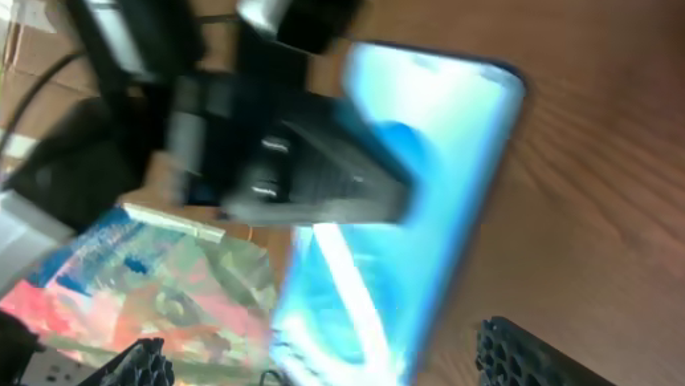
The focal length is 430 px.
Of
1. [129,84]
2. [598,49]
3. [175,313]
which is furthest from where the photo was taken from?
[175,313]

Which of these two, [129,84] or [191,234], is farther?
[191,234]

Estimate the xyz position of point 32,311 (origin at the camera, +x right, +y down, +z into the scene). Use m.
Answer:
(-0.751, 0.285, 0.967)

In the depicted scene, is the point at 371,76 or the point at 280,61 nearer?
the point at 371,76

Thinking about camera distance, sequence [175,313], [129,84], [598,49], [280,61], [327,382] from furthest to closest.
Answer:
[175,313], [598,49], [129,84], [280,61], [327,382]

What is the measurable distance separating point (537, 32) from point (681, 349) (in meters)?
0.318

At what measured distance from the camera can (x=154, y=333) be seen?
3.510 feet

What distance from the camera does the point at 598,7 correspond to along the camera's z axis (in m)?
0.398

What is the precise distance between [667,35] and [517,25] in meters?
0.170

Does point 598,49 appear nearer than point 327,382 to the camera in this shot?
No

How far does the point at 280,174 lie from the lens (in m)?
0.190

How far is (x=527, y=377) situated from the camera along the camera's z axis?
7.9 centimetres

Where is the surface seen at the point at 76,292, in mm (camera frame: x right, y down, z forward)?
(-643, 239, 975)

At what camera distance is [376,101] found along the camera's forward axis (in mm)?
172

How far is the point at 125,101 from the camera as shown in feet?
0.857

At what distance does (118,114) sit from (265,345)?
3.320 ft

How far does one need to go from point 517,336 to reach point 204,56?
9.00 inches

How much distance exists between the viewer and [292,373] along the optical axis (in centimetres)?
20.0

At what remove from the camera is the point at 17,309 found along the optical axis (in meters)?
0.956

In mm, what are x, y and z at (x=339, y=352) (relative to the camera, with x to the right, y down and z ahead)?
(-2, 68, 182)

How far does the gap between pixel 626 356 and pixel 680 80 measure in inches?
7.52

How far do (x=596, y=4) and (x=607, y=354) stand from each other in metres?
0.297

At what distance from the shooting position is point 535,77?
437mm
